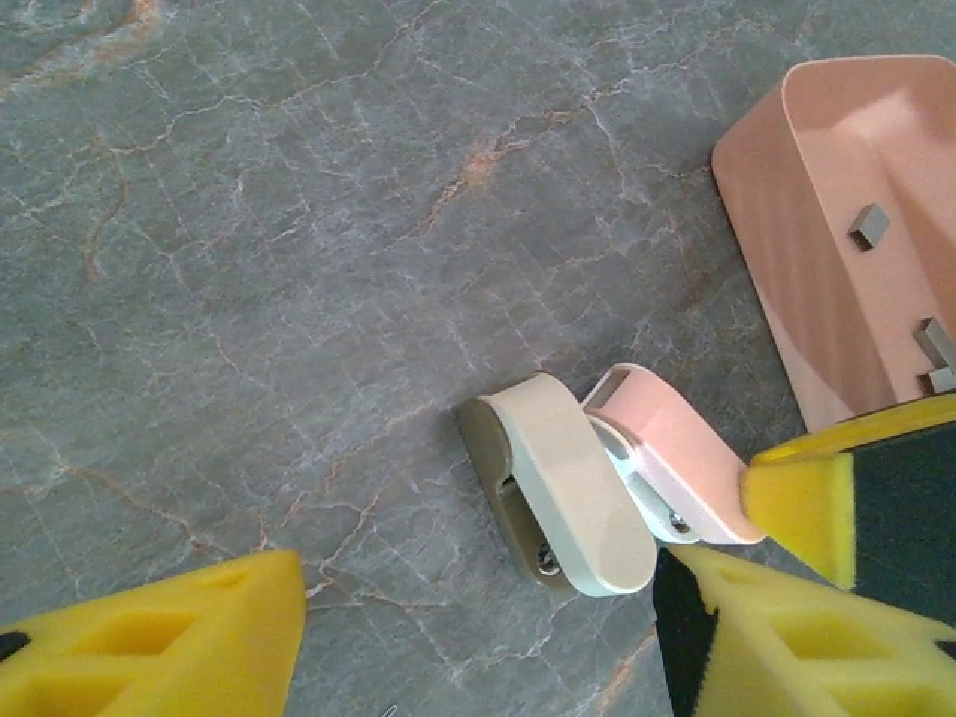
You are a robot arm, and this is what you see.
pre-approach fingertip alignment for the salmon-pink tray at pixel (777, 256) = 117 millimeters right / 9 millimeters up
